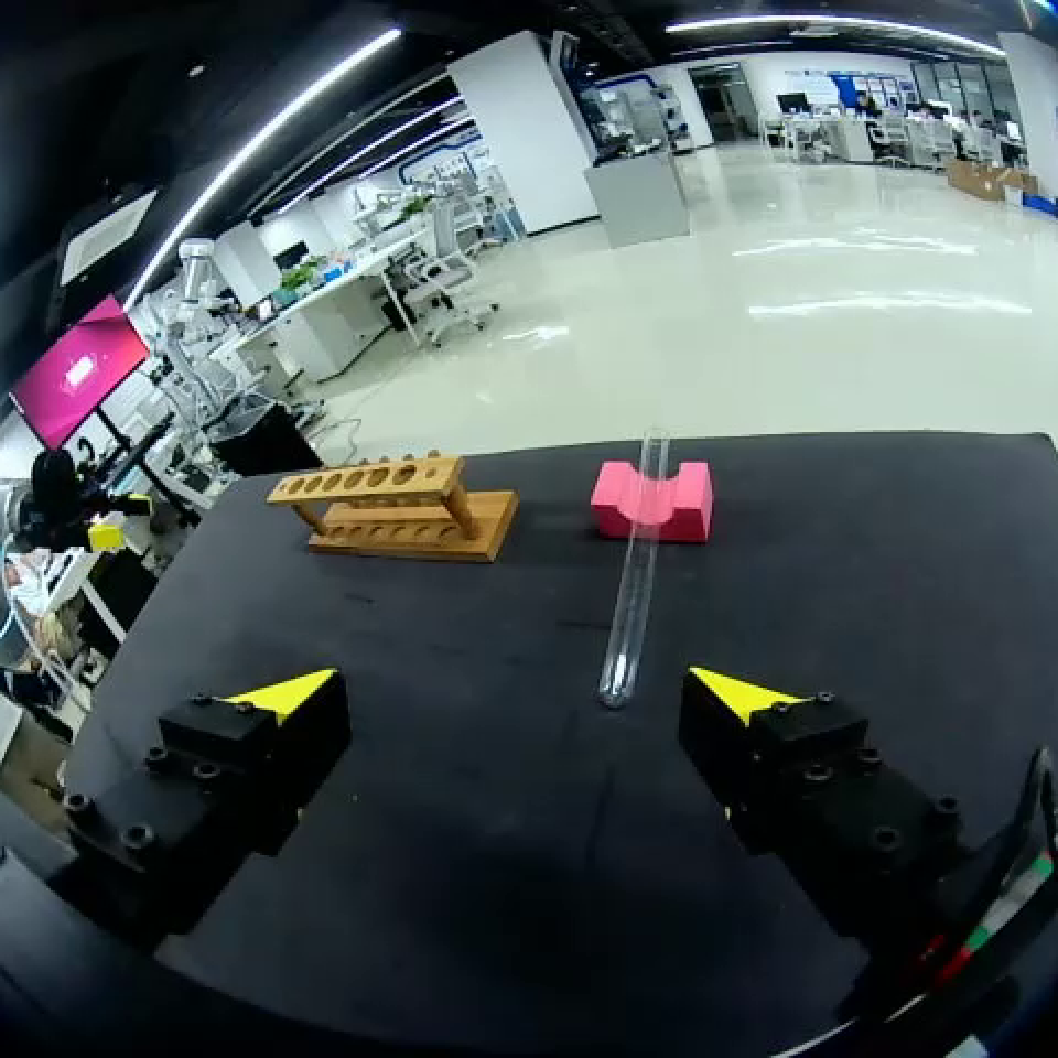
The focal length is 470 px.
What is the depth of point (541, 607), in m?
0.324
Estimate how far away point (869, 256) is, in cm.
201.7
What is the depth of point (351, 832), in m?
0.244
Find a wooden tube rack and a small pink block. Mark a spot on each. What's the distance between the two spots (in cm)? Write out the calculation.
Wooden tube rack: at (406, 486), depth ≈ 33.9 cm
Small pink block: at (675, 512), depth ≈ 29.7 cm
Offset across the image ≈ 18.8 cm
Depth offset = 33.9 − 29.7 = 4.2 cm
Total distance = √(offset across the image² + depth offset²) = √(18.8² + 4.2²) = 19.3 cm
